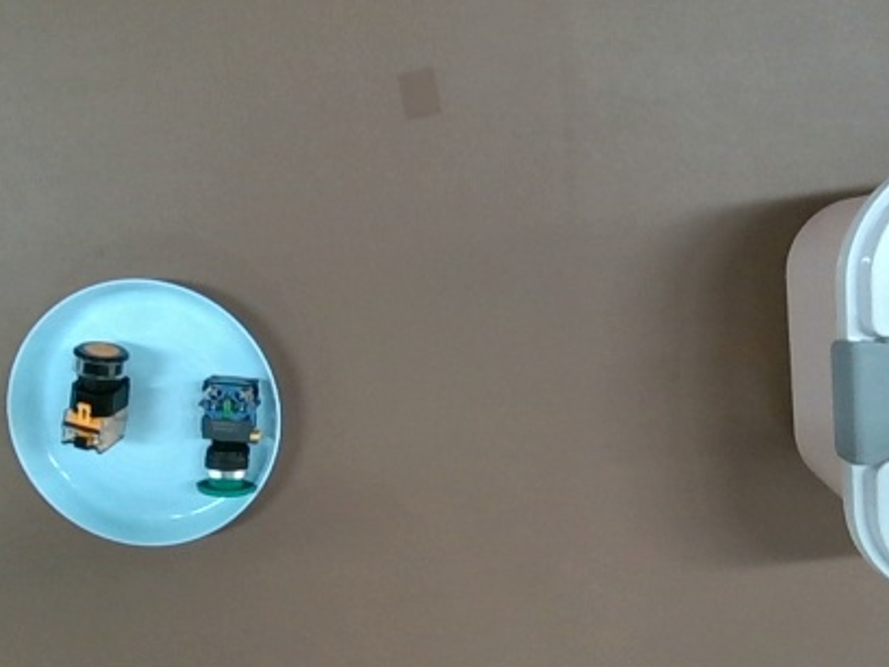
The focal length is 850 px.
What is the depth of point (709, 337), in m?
0.571
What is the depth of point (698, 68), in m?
0.539
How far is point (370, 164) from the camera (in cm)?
55.1
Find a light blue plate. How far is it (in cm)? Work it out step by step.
Location: (133, 494)
Endpoints: (7, 412), (279, 412)
Apparent size = 279 − 7 = 272 px
True size ≈ 18.4 cm
Distance from the camera = focal length × true size / apparent size = 850 × 18.4 / 272 = 57.5 cm
